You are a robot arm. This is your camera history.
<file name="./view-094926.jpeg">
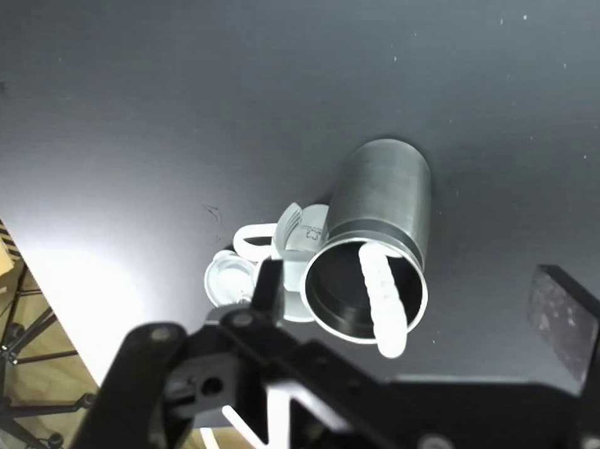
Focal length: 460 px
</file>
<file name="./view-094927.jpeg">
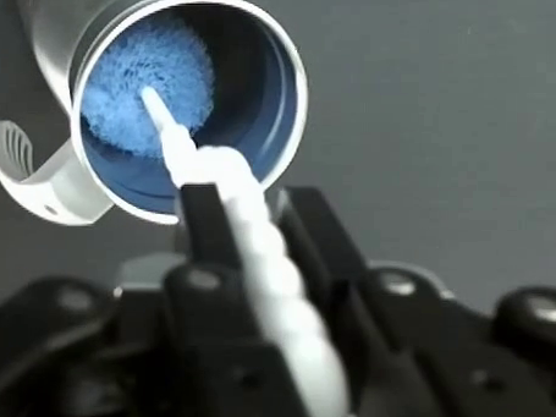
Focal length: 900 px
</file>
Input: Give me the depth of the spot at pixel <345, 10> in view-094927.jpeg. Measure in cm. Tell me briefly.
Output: 57.0 cm from the camera.
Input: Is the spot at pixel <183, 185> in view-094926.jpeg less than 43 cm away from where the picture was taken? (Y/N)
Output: N
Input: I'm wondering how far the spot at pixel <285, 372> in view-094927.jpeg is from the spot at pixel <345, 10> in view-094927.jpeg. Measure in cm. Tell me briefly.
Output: The distance is about 49.0 cm.
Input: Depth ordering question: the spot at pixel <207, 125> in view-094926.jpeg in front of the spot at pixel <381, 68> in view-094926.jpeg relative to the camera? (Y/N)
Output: N
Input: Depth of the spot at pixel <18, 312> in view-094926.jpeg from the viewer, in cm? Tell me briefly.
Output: I'd estimate 169.0 cm.
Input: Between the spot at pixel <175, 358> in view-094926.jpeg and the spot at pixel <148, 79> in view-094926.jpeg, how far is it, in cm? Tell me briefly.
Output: 48.8 cm
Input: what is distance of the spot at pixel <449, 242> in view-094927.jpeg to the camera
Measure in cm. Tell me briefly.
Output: The depth is 67.3 cm.
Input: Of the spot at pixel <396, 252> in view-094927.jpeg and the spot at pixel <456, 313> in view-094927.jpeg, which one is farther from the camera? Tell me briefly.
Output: That would be the spot at pixel <396, 252> in view-094927.jpeg.
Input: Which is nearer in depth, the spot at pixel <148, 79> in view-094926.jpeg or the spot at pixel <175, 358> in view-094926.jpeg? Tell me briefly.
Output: The spot at pixel <175, 358> in view-094926.jpeg is closer to the camera.
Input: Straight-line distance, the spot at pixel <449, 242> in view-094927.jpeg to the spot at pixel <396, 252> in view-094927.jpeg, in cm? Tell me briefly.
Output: My estimate is 3.9 cm.
